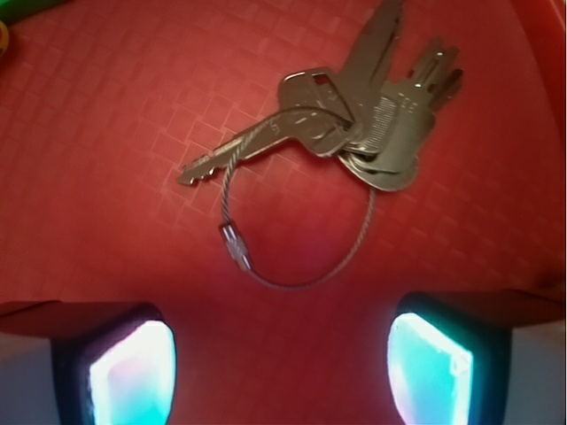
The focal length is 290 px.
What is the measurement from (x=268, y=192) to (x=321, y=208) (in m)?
0.017

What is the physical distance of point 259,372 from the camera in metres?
0.094

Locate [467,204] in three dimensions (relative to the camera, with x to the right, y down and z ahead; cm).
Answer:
(6.5, -0.4, 9.3)

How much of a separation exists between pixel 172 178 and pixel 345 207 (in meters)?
0.055

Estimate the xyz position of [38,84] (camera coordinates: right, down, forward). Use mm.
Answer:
(-76, -43, 88)

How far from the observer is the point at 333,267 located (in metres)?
0.093

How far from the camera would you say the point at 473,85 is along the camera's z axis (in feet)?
0.301

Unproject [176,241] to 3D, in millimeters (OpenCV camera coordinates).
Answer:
(-29, 8, 92)

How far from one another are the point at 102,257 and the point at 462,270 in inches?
4.65

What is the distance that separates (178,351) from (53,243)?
54mm

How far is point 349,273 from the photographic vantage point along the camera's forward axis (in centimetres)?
9.3

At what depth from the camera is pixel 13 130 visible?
0.089 metres

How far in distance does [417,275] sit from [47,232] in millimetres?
122

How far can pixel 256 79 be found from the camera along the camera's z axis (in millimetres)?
90

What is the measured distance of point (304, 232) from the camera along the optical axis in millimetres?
92

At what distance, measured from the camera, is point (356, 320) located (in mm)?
94

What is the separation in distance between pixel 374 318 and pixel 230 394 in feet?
0.176

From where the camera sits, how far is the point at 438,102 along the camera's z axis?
3.53 inches
